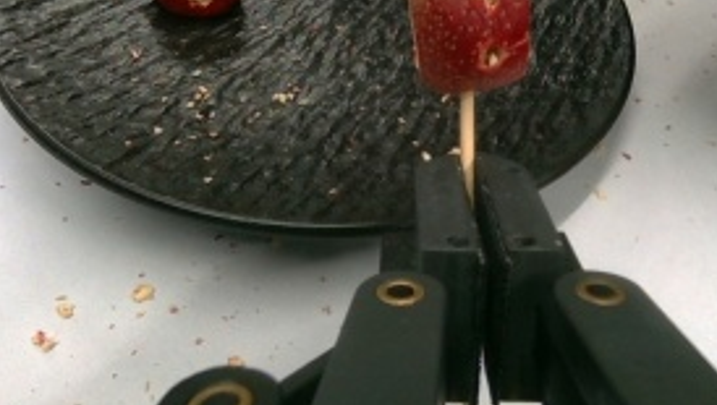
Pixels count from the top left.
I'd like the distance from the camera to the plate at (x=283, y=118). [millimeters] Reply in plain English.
The camera is 166 millimeters from the plate at (x=283, y=118).

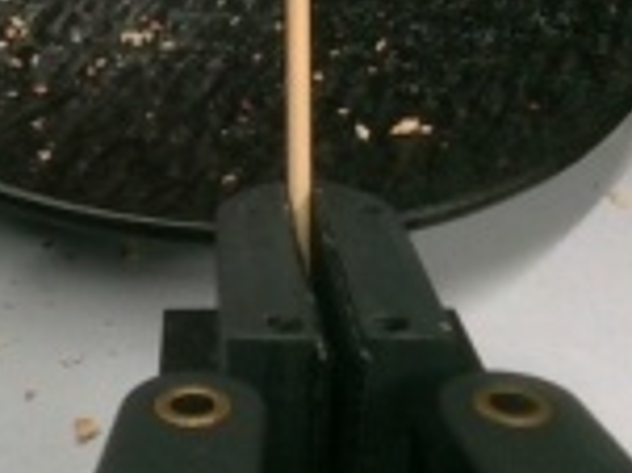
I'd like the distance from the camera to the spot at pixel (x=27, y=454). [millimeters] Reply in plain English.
The camera is 135 millimeters from the spot at pixel (x=27, y=454).

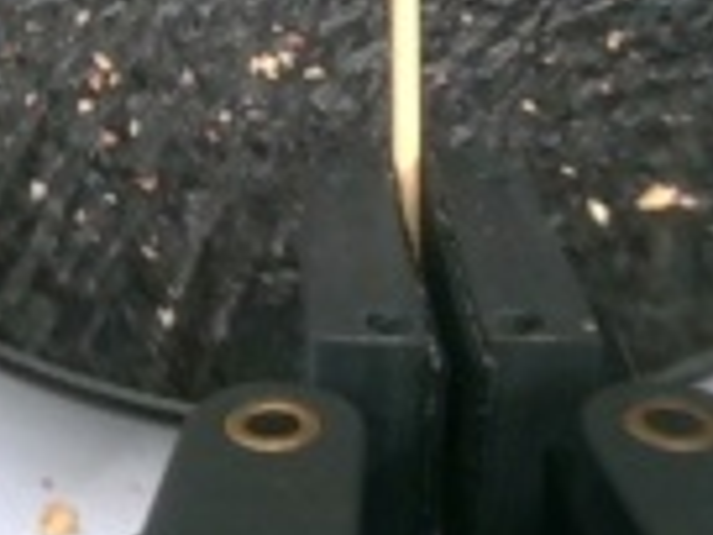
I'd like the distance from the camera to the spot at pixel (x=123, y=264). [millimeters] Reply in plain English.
The camera is 139 millimeters from the spot at pixel (x=123, y=264).

